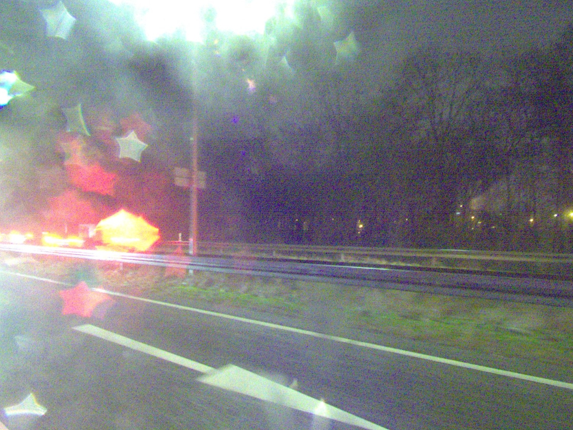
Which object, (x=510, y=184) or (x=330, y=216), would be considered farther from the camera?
(x=510, y=184)

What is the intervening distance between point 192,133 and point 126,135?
39002 millimetres

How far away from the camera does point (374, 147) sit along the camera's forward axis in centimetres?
2105

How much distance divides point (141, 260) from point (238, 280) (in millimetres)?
3202

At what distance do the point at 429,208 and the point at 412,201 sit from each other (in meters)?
0.91

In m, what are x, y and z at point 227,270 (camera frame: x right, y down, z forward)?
(-1.24, 1.13, 8.28)

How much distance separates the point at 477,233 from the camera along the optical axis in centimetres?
1843

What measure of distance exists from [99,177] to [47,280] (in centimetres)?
3187

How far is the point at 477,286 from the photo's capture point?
5458 mm

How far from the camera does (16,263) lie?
14.5 m

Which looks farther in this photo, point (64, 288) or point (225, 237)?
point (225, 237)

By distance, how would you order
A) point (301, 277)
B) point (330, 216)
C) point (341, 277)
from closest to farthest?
point (341, 277) → point (301, 277) → point (330, 216)

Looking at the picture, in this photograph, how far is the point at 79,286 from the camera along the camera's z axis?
952cm

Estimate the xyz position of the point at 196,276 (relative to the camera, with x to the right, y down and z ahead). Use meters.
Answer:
(-2.09, 1.40, 9.08)

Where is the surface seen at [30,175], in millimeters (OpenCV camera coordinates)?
(-37867, -5768, 56140)

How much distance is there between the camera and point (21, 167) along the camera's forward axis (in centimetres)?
5733

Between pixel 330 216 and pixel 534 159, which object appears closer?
pixel 330 216

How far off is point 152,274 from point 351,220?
15.0 metres

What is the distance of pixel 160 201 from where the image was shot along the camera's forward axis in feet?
231

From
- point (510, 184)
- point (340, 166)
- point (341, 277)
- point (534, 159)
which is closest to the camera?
point (341, 277)

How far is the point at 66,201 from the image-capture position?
4022 centimetres

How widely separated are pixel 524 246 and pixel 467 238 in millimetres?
2112

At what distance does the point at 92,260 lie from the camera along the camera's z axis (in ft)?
38.5
